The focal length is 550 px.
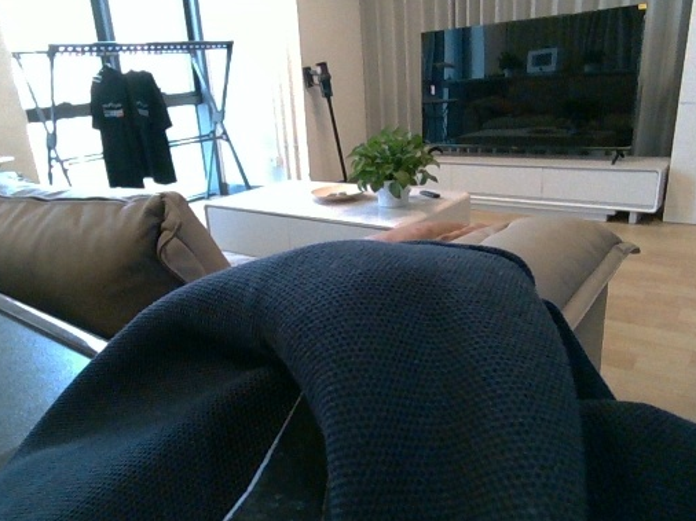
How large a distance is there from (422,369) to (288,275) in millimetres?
29

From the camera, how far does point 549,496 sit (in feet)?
0.208

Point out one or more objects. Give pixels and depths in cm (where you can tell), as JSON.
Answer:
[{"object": "low white counter", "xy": [275, 213]}, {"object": "clothes", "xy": [425, 386], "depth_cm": 7.1}, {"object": "black shirt", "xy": [132, 128]}]

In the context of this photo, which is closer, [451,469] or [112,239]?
[451,469]

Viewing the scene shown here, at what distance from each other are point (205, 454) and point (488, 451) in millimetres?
47

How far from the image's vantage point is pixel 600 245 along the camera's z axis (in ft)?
3.524

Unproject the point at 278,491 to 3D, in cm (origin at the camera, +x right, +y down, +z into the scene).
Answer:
(-0.8, 2.7, 6.4)

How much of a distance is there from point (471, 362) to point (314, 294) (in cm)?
2.4

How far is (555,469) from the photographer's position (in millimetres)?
65

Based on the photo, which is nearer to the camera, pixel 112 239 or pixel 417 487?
pixel 417 487

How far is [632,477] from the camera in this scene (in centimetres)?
9.3

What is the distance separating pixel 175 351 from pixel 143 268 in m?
0.537

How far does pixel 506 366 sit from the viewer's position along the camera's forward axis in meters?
0.073

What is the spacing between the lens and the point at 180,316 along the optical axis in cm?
10.5

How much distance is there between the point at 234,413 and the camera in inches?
3.65

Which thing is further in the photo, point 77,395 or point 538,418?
point 77,395

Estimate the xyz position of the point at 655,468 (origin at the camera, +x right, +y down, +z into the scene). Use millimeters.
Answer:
(51, 35, 93)

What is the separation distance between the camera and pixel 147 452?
0.291 ft
